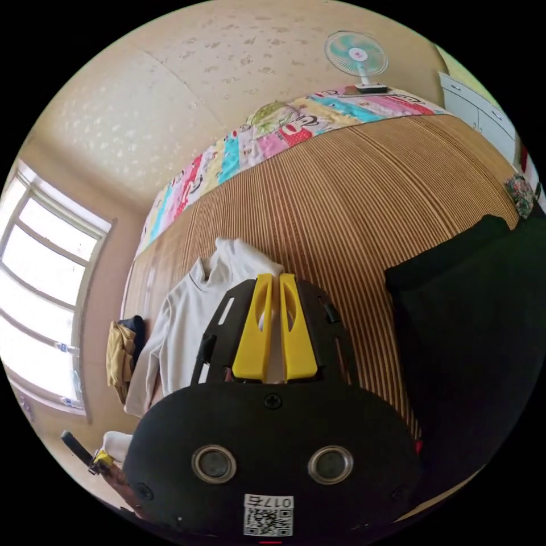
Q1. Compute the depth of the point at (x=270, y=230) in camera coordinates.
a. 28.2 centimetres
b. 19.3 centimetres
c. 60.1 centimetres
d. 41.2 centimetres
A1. d.

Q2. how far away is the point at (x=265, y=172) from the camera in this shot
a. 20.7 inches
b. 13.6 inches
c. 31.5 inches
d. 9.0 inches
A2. a.

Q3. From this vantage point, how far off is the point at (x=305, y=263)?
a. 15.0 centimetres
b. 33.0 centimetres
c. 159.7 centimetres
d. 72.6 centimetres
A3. b.

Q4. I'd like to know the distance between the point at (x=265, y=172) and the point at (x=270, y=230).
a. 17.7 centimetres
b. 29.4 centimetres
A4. b.

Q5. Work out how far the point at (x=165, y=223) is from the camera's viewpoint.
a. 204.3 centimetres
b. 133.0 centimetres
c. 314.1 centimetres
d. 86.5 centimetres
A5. d.

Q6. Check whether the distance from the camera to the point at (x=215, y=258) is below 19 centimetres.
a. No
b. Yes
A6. a.

